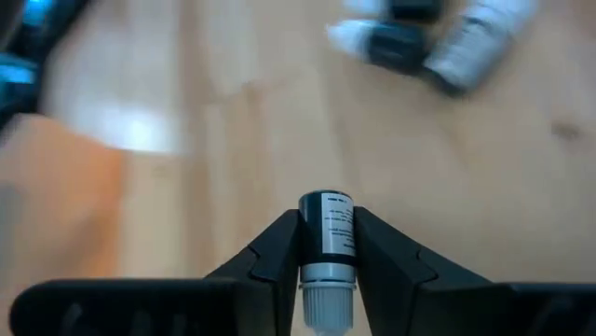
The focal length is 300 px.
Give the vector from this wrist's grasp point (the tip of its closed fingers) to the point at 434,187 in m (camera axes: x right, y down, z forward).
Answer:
(0.041, -0.013, 0.005)

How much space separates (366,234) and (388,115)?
66 millimetres

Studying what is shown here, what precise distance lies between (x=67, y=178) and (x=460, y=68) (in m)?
0.271

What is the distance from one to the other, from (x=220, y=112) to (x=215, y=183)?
0.048 meters

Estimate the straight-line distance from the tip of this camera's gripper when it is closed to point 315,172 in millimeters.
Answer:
42

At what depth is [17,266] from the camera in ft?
1.115

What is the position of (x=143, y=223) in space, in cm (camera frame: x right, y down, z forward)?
(-11.6, 3.9, 22.4)

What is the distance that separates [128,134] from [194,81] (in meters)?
0.093

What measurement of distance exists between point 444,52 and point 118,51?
33.8 centimetres

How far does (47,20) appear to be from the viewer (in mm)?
459

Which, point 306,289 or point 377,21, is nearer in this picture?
point 306,289

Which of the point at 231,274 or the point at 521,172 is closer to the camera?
the point at 231,274

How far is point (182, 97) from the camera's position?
23.0cm

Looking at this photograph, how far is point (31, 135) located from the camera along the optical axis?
0.715 ft

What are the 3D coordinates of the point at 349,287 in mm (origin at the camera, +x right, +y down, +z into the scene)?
(14, 33, 85)

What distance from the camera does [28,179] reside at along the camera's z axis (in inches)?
8.19

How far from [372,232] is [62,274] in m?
0.233

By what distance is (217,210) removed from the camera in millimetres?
181

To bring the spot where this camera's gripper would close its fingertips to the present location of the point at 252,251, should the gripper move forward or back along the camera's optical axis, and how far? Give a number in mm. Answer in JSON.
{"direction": "back", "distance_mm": 38}

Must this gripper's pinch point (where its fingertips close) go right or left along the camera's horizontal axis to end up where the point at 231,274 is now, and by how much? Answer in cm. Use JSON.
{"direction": "left", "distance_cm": 2.4}

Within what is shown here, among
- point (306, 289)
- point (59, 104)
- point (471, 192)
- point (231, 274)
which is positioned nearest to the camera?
point (231, 274)

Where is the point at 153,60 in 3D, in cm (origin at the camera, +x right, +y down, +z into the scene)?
(-13.2, -10.0, 27.0)

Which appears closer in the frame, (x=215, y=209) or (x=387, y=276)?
(x=387, y=276)

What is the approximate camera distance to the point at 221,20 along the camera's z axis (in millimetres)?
221

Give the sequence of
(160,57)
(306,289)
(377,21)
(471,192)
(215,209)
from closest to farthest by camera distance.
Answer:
(306,289) → (471,192) → (377,21) → (215,209) → (160,57)

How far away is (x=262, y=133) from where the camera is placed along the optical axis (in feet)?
0.567

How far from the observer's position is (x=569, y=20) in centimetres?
10.1
